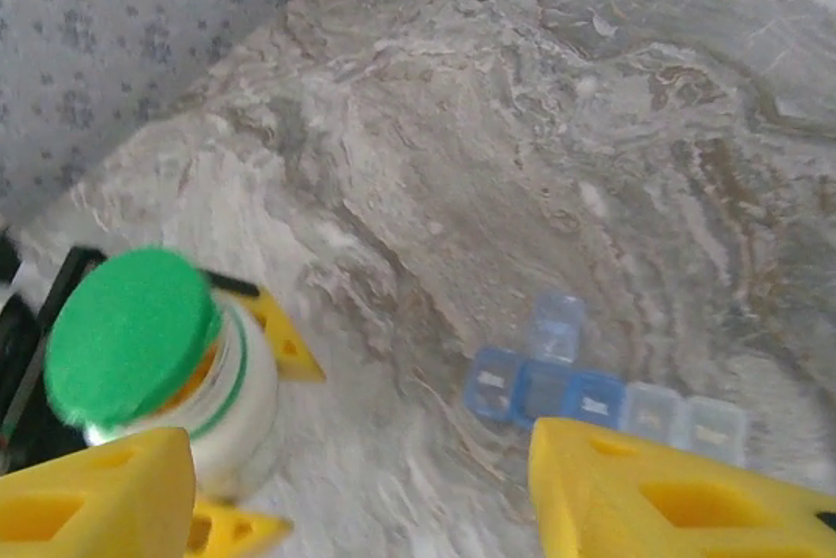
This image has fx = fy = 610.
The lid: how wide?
4.0 centimeters
